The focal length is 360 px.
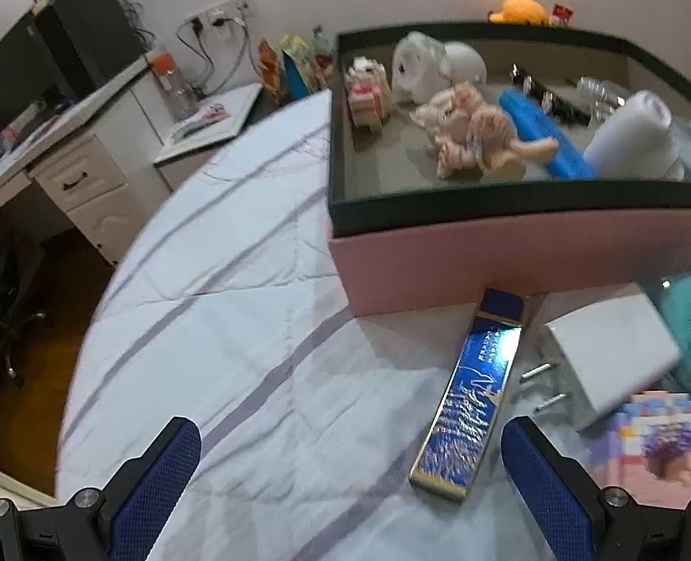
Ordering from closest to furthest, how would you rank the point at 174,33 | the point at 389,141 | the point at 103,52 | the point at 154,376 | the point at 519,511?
the point at 519,511 < the point at 154,376 < the point at 389,141 < the point at 103,52 < the point at 174,33

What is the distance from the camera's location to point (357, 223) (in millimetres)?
113

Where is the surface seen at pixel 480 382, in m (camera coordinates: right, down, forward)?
(0.044, 0.033, 0.110)

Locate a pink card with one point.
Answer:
[658, 446]

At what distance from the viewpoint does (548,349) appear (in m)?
0.115

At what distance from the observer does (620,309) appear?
0.348 ft

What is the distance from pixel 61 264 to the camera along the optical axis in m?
1.607

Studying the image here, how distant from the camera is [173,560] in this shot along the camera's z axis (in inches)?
3.77

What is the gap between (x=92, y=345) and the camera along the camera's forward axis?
0.564 feet

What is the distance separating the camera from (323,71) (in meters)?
0.935

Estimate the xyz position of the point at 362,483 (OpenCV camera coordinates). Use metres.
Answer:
(0.006, 0.067, 0.107)

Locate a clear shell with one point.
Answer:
(600, 95)

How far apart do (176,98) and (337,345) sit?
1.245m

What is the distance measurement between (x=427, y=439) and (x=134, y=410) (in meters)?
0.129

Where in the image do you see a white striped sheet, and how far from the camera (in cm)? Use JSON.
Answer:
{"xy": [250, 305], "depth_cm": 16.3}

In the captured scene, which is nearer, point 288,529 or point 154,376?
point 288,529

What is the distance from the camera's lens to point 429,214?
110 millimetres

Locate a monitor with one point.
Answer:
(19, 76)

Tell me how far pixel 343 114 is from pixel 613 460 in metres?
0.195

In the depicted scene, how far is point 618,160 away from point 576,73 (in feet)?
0.570

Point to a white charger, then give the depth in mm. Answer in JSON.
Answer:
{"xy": [611, 358], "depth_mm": 98}

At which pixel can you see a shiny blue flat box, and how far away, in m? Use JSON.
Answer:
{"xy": [469, 399], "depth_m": 0.107}

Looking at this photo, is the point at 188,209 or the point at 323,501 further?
the point at 188,209
